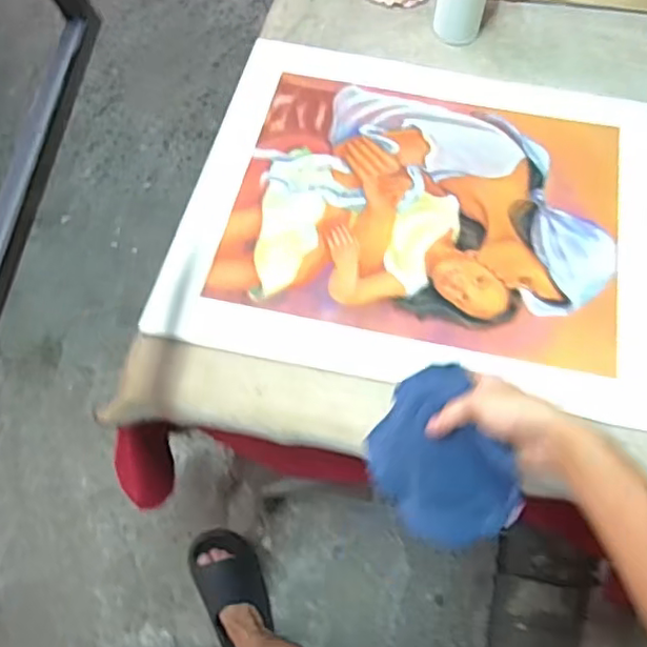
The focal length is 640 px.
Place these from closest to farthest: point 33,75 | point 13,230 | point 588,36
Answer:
point 13,230
point 588,36
point 33,75

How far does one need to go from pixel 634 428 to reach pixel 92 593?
112.0cm

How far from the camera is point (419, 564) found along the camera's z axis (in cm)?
133.7

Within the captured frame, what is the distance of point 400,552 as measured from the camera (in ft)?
4.440

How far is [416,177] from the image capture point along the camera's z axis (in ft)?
2.720

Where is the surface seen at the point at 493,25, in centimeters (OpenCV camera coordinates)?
(26.8, -46.8, 96.6)

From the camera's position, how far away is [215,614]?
4.021ft

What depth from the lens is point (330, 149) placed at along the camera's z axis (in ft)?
2.798

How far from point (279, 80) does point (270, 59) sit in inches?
1.72

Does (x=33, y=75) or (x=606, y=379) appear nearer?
(x=606, y=379)

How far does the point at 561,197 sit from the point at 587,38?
326 millimetres

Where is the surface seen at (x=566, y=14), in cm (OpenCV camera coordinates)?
(39.2, -49.9, 98.3)

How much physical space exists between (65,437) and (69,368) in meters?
0.167

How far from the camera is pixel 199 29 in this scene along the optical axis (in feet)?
6.827

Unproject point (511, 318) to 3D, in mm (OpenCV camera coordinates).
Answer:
(219, -6, 731)

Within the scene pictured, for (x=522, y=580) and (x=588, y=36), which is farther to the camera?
(x=522, y=580)

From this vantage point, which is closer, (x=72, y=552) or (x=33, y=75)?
(x=72, y=552)

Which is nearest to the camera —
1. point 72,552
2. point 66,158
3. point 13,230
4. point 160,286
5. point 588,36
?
point 13,230

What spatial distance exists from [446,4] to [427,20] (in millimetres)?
89

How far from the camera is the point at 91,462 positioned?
1489 millimetres

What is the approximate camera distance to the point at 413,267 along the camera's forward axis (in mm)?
773

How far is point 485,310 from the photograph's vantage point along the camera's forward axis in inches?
29.04

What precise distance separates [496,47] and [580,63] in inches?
5.13
